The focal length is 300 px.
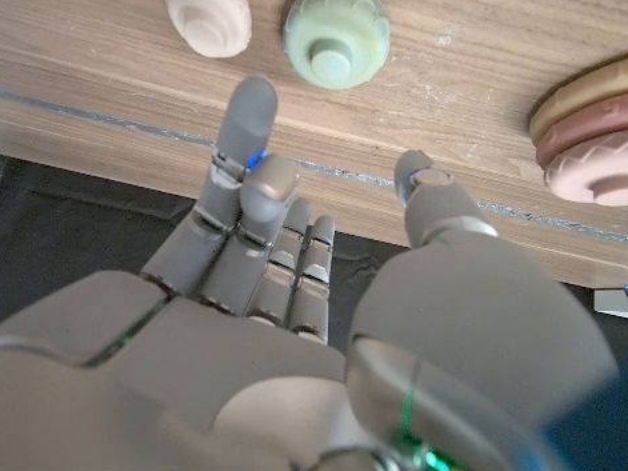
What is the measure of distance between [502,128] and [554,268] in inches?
19.94

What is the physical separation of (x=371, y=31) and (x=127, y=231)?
21.67 inches

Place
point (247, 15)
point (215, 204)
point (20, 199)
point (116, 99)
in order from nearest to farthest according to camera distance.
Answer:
point (215, 204) → point (247, 15) → point (116, 99) → point (20, 199)

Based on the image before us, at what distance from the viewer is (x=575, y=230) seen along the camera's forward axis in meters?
0.43

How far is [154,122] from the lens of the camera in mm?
323

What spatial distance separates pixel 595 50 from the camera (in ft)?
0.60

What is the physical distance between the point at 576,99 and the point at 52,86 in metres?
0.44

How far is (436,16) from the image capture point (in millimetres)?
174

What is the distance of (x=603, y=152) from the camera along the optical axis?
18.4cm

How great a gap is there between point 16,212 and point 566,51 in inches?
31.05

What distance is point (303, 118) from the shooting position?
277mm

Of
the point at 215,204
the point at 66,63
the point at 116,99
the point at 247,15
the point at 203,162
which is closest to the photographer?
the point at 215,204

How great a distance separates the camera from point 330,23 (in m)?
0.16

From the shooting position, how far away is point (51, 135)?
0.40 meters

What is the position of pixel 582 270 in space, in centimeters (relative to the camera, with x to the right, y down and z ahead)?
(49.5, 6.1, 60.0)

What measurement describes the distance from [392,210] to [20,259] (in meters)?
0.67

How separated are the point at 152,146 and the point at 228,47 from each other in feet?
0.83

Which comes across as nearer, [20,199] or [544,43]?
[544,43]

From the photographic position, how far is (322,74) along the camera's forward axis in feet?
0.61

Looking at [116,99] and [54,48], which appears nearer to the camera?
[54,48]

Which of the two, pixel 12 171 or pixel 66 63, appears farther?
pixel 12 171

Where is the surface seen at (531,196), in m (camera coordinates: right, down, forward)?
(0.238, -0.039, 0.355)

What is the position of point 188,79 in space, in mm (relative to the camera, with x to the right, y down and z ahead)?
(-108, -122, 249)
